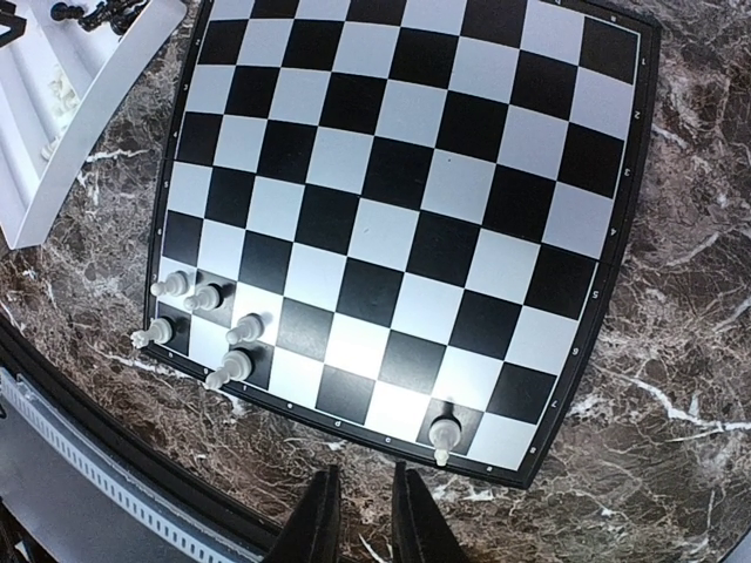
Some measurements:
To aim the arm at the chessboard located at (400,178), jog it 17mm right and 49mm up.
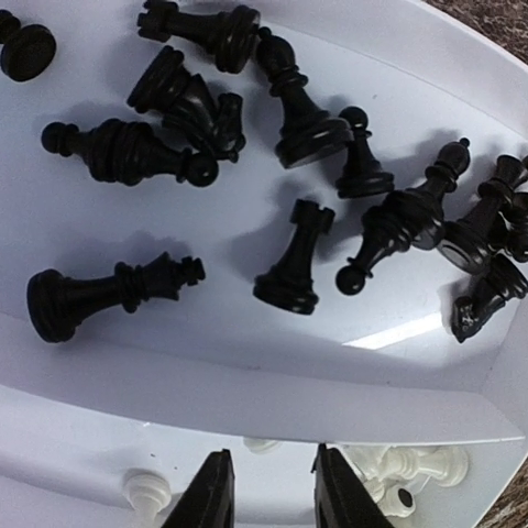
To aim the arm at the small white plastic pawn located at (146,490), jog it 47mm left and 38mm down.
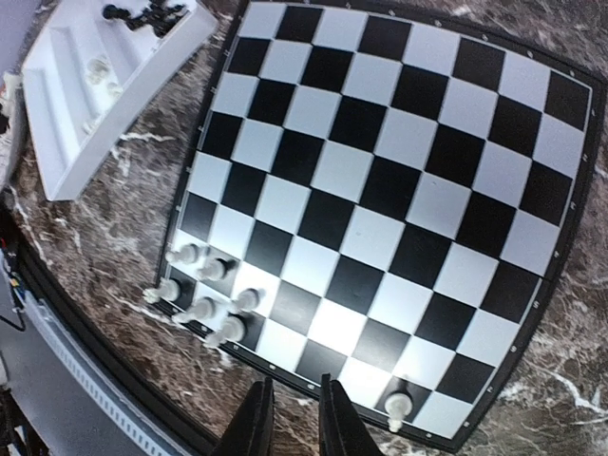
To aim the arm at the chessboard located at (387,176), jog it 54mm right and 34mm up.
